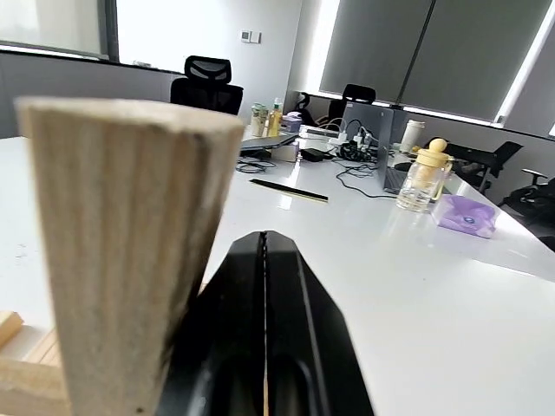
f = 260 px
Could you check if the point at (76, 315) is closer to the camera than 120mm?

Yes

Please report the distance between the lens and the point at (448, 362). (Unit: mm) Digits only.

298

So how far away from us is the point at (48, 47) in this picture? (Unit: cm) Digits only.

134.5

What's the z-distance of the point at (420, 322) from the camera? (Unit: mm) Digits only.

346

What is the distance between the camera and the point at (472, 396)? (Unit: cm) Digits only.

26.4

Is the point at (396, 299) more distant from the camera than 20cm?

Yes

